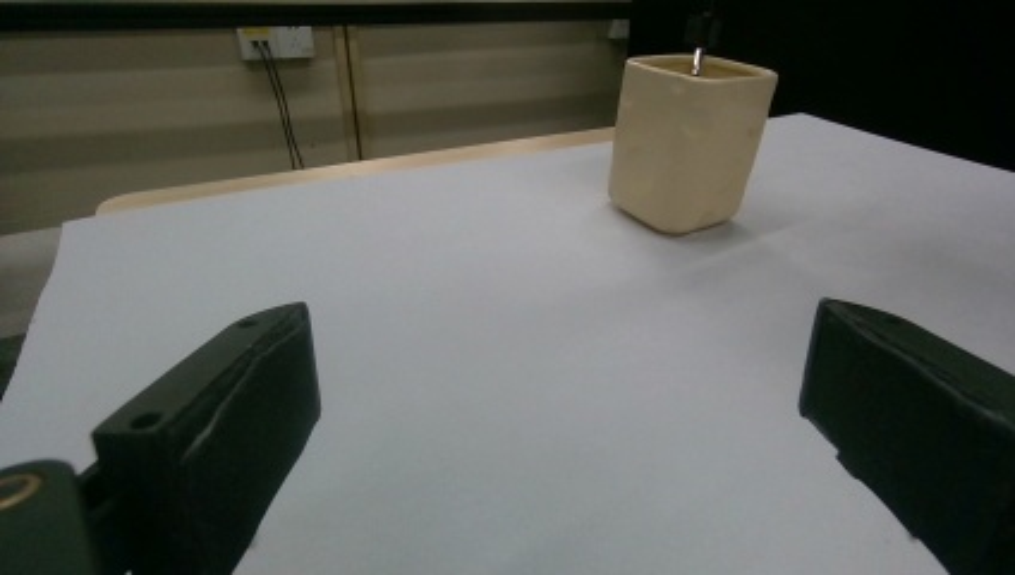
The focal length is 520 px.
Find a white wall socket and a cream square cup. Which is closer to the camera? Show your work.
White wall socket: at (298, 46), depth ≈ 128.6 cm
Cream square cup: at (693, 118), depth ≈ 32.0 cm
Comparison: 32.0 < 128.6
Closer to the camera: cream square cup
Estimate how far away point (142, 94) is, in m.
1.179
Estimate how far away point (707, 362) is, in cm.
25.6
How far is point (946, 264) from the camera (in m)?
0.353
